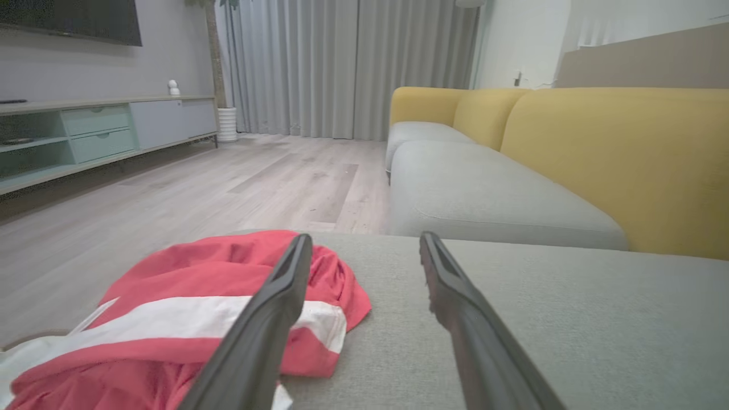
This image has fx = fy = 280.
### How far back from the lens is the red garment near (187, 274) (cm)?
Estimated at 24.4 cm.

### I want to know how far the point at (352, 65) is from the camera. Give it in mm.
Approximately 3439 mm.

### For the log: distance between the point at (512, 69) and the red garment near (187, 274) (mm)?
They're about 2697 mm apart.

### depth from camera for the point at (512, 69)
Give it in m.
It's 2.210 m away.

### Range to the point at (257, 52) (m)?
Roughly 3.436 m.

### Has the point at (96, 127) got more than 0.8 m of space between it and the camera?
yes

